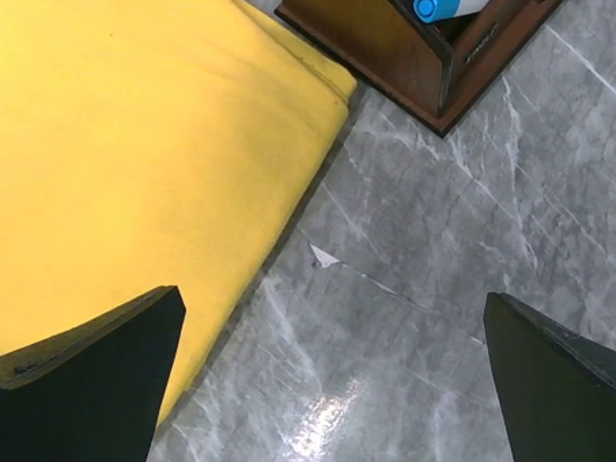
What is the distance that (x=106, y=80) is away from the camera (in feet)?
1.17

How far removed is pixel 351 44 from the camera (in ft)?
1.06

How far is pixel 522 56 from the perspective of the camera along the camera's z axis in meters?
0.34

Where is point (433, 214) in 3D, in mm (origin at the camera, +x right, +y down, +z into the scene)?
(79, -11, 331)

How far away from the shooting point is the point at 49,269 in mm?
336

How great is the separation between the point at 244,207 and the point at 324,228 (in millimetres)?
53

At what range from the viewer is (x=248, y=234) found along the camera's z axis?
0.32m

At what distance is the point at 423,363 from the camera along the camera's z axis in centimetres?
31.4

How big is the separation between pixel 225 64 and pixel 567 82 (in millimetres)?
219

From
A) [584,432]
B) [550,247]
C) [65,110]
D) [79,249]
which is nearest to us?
[584,432]

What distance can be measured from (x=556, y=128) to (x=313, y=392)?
8.87 inches

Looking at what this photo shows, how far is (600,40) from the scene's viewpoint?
0.33 m

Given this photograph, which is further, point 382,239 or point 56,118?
point 56,118

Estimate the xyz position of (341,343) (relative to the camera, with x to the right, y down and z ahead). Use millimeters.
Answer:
(21, 69, 326)

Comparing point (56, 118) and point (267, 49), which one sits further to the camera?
point (56, 118)

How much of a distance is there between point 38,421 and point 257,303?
0.26m

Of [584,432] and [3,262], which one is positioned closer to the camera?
[584,432]

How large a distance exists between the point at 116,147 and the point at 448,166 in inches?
8.30

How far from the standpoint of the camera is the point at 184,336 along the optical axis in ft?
1.04

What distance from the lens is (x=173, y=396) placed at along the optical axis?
0.31 meters

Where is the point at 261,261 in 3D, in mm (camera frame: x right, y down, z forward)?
(-27, 19, 326)

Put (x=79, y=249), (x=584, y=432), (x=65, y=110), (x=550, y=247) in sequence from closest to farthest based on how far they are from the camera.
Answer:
1. (x=584, y=432)
2. (x=550, y=247)
3. (x=79, y=249)
4. (x=65, y=110)

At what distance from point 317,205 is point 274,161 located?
42 millimetres
